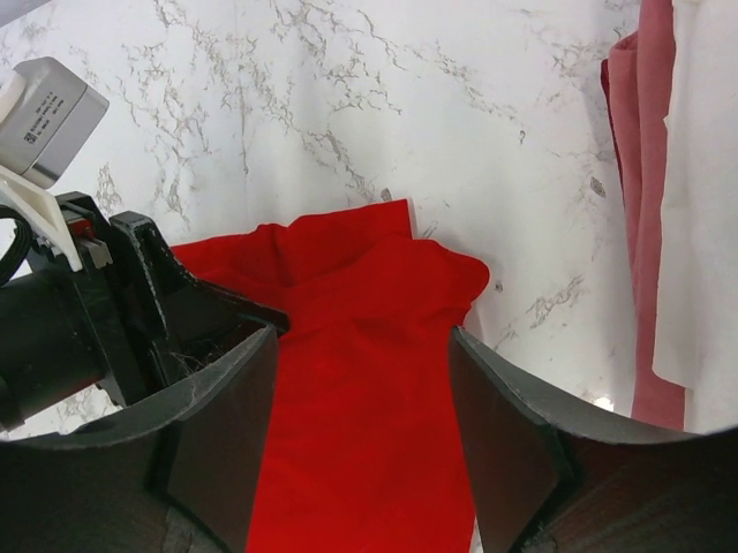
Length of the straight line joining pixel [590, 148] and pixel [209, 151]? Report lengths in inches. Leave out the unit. 11.2
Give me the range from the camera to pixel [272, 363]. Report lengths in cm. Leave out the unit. 14.2
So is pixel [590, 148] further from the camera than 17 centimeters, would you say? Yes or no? Yes
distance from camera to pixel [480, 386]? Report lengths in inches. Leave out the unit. 4.3
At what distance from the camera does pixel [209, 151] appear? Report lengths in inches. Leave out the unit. 14.5
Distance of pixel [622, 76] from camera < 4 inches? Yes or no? No
